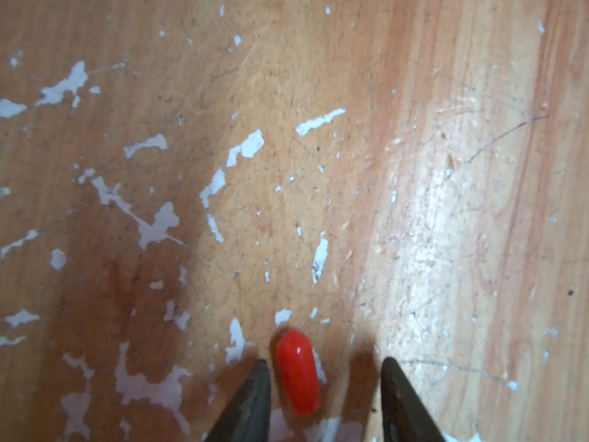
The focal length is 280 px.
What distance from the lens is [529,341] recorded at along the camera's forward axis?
98mm

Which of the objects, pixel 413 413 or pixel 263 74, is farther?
pixel 263 74

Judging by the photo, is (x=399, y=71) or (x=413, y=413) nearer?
(x=413, y=413)

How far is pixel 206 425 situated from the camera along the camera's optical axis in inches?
4.07

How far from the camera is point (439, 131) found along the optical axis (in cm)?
9.9

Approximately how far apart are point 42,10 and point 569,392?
232 mm

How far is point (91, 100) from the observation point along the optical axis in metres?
0.105

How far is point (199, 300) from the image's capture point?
0.103 m

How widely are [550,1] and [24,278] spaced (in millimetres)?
215

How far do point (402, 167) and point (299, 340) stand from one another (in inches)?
2.68

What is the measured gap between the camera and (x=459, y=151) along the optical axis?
0.325 feet

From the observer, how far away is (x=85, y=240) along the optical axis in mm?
105

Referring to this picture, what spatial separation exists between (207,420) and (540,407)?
122 millimetres

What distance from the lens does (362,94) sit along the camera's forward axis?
10.1 centimetres

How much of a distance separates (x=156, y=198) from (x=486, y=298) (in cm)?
12.5

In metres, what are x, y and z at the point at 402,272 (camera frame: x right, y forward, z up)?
(0.040, 0.100, -0.018)

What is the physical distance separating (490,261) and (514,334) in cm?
2.7

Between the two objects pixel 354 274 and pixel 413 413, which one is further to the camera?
pixel 354 274

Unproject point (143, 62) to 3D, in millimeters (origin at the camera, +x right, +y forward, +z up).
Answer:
(-53, 105, 53)

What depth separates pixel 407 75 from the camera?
10.0cm

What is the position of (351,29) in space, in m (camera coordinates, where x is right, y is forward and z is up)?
(0.021, 0.101, 0.067)
